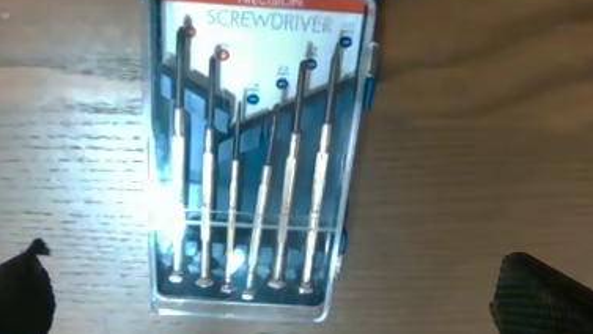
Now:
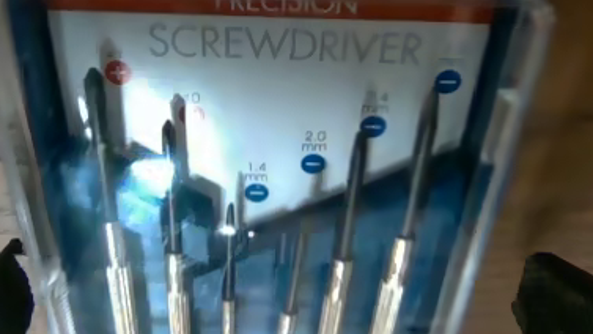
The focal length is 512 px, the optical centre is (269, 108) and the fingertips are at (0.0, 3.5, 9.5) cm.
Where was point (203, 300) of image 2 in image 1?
[222, 159]
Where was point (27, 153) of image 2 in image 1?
[148, 74]
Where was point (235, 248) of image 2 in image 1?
[240, 128]
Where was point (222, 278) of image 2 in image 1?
[233, 144]
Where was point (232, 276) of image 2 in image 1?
[238, 145]
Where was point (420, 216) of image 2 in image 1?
[333, 113]
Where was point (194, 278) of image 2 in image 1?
[219, 143]
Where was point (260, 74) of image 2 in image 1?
[257, 35]
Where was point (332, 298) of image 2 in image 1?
[290, 160]
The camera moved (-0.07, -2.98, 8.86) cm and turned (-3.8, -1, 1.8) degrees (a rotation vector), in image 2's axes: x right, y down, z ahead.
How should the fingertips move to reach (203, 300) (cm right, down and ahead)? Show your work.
In image 1: (222, 159)
Lens distortion: small
Corrected for the turn = (222, 159) rotated by (3.8, 1, -1.8) degrees = (232, 126)
Parallax in y = 126 - 300 = -174 px
Pixels from centre = 126 - 108 = 18 px
Depth = (focal length × move down - pixels from centre × move ahead) / parallax = (512 × (-2.98) - 18 × 8.86) / (-174) = (-1525.76 - 159.48) / (-174) = -1685.24 / (-174) = 9.7 cm
Right of the camera = (x - centre x) × depth / focal length = (203 - 269) × 9.7 / 512 = -1.3 cm
Down from the camera = (y - centre y) × depth / focal length = (300 - 108) × 9.7 / 512 = 3.6 cm
Offset = (right, down, depth) - fingertips = (-1.3, 3.6, 9.7) - (0.0, 3.5, 9.5) = (-1.3, 0.1, 0.2) cm
Would closing now pinch that exact spot? yes
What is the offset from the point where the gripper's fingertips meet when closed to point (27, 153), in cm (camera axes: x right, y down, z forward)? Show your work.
In image 1: (148, 74)
Lens distortion: small
Corrected for the turn = (148, 74) rotated by (3.8, 1, -1.8) degrees = (155, 44)
Parallax in x = 155 - 27 = 128 px
Pixels from centre = 155 - 269 = -114 px
Depth = (focal length × move right - pixels from centre × move ahead) / parallax = (512 × (-0.07) - (-114) × 8.86) / 128 = (-35.84 - (-1010.04)) / 128 = 974.2 / 128 = 7.6 cm
Right of the camera = (x - centre x) × depth / focal length = (27 - 269) × 7.6 / 512 = -3.6 cm
Down from the camera = (y - centre y) × depth / focal length = (153 - 108) × 7.6 / 512 = 0.7 cm
Offset = (right, down, depth) - fingertips = (-3.6, 0.7, 7.6) - (0.0, 3.5, 9.5) = (-3.6, -2.8, -1.9) cm
Would closing now pinch that exact spot? no
